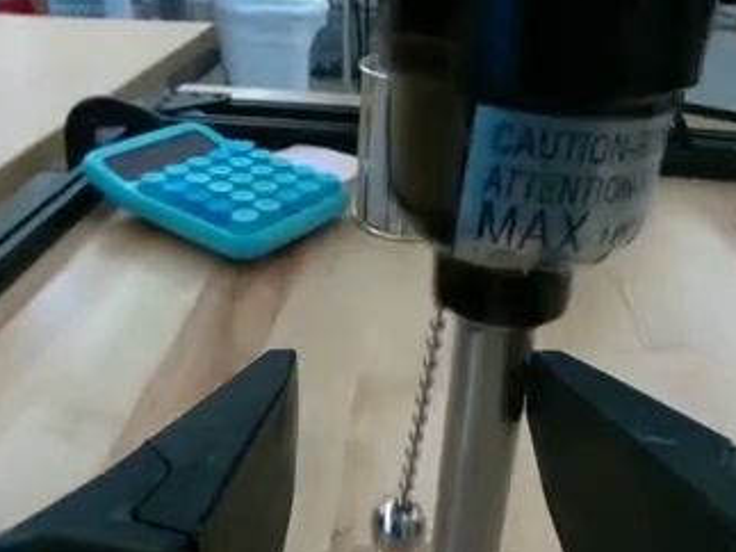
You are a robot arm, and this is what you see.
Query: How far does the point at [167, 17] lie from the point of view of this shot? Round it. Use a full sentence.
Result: Seen from the camera, the point at [167, 17] lies at a depth of 234 cm.
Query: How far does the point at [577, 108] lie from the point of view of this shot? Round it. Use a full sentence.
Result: Seen from the camera, the point at [577, 108] lies at a depth of 8 cm.
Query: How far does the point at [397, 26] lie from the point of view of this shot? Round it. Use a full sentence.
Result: Seen from the camera, the point at [397, 26] lies at a depth of 8 cm.
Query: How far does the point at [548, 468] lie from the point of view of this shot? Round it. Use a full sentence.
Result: Seen from the camera, the point at [548, 468] lies at a depth of 10 cm.
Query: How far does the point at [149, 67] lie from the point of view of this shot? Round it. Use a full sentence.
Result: Seen from the camera, the point at [149, 67] lies at a depth of 81 cm.
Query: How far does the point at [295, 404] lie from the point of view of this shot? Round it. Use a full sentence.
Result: Seen from the camera, the point at [295, 404] lies at a depth of 10 cm.
